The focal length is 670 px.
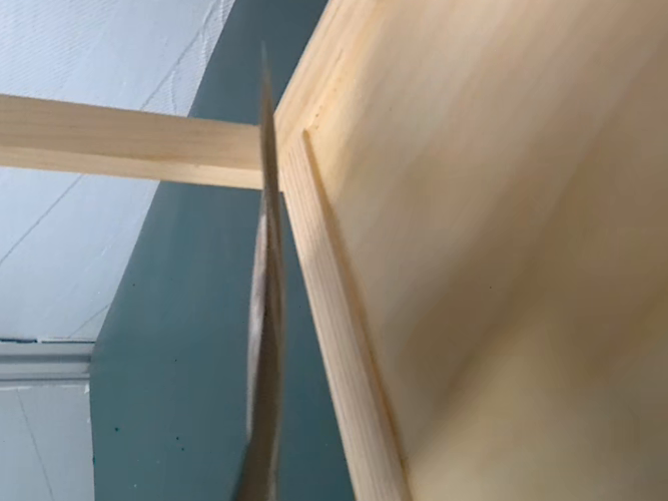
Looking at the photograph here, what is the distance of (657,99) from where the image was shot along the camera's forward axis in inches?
4.24

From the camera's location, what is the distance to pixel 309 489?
236 millimetres

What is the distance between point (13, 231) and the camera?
491mm

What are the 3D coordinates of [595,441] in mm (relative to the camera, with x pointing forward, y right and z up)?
(115, 39, -27)

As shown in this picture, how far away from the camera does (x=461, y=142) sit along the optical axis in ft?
0.478

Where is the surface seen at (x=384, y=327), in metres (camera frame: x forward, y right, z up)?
(0.165, 0.011, -0.016)

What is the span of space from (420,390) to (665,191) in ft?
0.212

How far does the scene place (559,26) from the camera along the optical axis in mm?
124

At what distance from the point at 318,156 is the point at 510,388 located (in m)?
0.095

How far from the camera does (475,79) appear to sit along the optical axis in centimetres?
14.3

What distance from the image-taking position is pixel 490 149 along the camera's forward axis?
138 mm

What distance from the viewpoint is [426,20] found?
0.159m

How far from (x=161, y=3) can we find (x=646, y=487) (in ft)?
1.071

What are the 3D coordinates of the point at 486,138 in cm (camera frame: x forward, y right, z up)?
(14.0, 3.0, 2.2)

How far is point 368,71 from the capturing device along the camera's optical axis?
0.594ft
